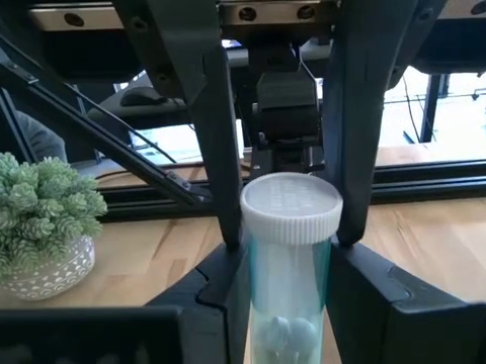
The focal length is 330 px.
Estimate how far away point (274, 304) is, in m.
0.091
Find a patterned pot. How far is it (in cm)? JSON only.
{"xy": [34, 286], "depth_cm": 31.9}
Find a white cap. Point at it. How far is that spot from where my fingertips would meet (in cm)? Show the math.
Where the fingertips would meet: pixel (288, 238), depth ≈ 10.9 cm
White cap: pixel (292, 202), depth ≈ 8.6 cm
Forward = object depth − fingertip depth = 8.6 − 10.9 = -2.3 cm
Right of the fingertips ≈ -0.1 cm
Down from the fingertips ≈ -1.3 cm
Distance = √(forward² + right² + down²) = √((-2.3)² + (-0.1)² + (-1.3)²) = 2.6 cm
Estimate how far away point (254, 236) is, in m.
0.086
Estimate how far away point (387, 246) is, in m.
0.368
